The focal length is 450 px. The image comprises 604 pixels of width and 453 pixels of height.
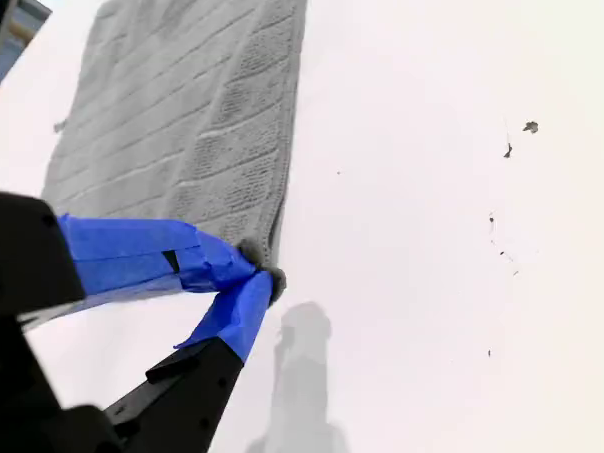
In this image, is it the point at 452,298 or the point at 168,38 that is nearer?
the point at 452,298

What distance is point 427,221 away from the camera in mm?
144

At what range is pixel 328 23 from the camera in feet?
0.695

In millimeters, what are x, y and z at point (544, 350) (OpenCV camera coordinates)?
(59, 30, 111)

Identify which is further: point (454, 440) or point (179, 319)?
point (179, 319)

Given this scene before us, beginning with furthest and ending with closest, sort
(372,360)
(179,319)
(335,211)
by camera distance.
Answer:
(179,319), (335,211), (372,360)

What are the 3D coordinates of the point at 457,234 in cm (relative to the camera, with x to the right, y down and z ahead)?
(4.7, 0.2, 13.6)

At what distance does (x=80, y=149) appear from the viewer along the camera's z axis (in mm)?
384

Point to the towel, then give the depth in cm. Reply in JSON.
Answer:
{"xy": [186, 121], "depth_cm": 27.2}

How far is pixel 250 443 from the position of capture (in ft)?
0.528

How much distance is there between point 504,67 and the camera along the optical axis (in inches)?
5.66

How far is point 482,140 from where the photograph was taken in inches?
5.52

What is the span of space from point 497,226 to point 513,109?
1.46 inches

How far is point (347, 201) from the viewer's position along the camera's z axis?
0.168m

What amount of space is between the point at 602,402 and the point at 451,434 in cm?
3.7

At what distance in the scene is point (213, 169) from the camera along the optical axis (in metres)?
0.228

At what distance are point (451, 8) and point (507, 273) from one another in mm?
101

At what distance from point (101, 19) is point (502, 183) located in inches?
19.55
